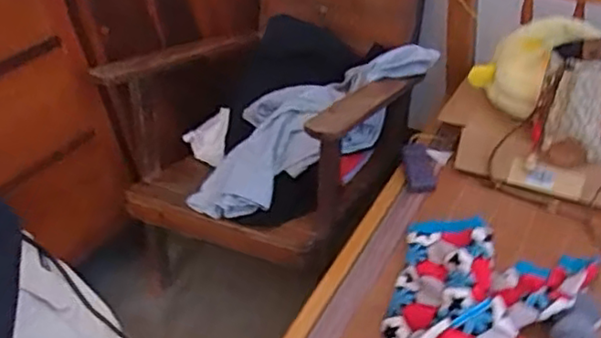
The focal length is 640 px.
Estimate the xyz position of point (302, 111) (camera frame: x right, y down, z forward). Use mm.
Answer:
(12, -123, 1432)

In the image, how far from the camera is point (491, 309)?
0.879 metres

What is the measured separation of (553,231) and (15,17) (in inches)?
42.70

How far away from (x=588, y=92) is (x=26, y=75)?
1.072 m

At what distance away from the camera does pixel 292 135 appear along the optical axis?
1398mm

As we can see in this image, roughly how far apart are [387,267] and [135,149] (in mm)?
684

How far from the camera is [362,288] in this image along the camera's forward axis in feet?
3.546

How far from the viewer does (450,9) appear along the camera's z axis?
143.3 cm

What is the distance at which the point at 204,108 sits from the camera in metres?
1.632

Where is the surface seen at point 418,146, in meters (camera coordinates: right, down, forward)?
(0.256, -0.047, 1.348)

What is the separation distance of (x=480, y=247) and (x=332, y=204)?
0.359 metres

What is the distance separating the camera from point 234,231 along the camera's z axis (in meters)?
1.339

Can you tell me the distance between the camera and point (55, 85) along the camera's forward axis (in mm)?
1419

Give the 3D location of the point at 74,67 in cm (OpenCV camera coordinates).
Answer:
(-45.4, -20.5, 143.4)

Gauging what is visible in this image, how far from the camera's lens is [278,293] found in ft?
4.903

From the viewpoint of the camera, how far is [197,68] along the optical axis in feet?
5.420

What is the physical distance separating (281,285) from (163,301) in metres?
0.309
